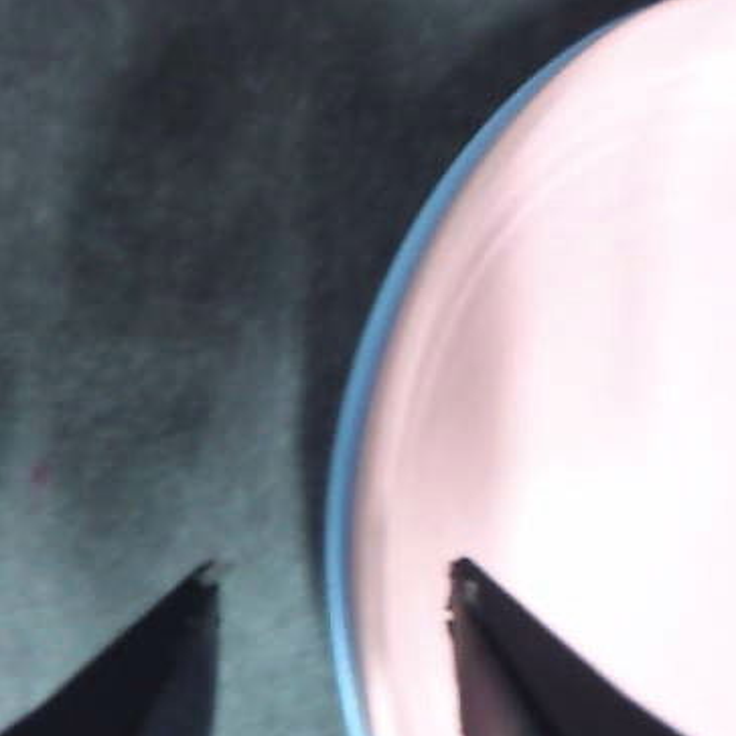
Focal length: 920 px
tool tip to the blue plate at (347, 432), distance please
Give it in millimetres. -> Approx. 27 millimeters
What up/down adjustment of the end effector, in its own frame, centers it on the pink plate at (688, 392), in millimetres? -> 1 millimeter up
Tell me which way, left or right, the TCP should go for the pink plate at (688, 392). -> Right
